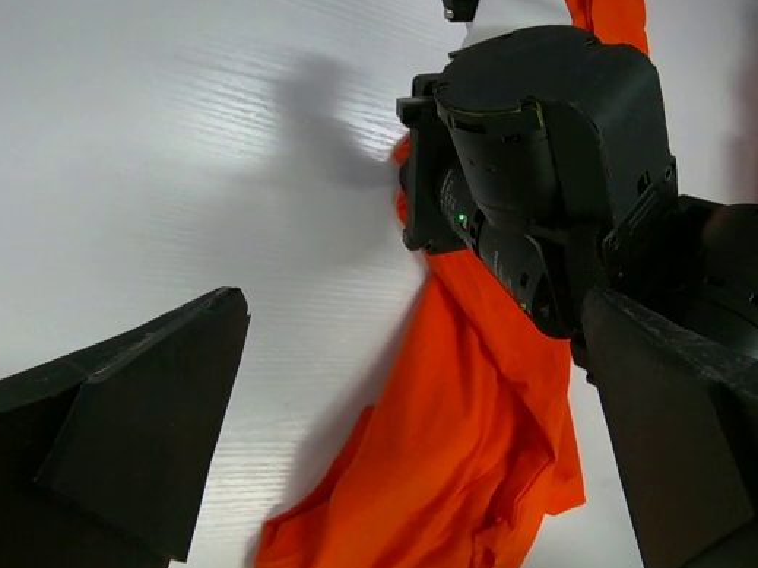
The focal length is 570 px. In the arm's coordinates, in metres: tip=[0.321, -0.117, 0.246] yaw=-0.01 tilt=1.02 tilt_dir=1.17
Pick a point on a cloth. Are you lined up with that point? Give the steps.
Cloth: at (446, 479)
Going straight down, the gripper lands at: (226, 270)
Offset right in the image ≈ 0.143 m
Offset up in the image ≈ -0.151 m
Image right, in the arm's axes = (cos(yaw), sin(yaw)) = (cos(-0.01), sin(-0.01)) = (1.000, -0.010)
Image up, in the arm's axes = (-sin(yaw), cos(yaw)) = (0.010, 1.000)
Move = offset right × image right + offset up × image up = 0.143 × (1.000, -0.010) + (-0.151) × (0.010, 1.000) = (0.141, -0.152) m
New position = tip + move = (0.321, -0.117) + (0.141, -0.152) = (0.462, -0.269) m
Distance to move = √(0.141² + (-0.152)²) = 0.207 m
Lined up (within 0.02 m)? 0.207 ≥ 0.02, so no
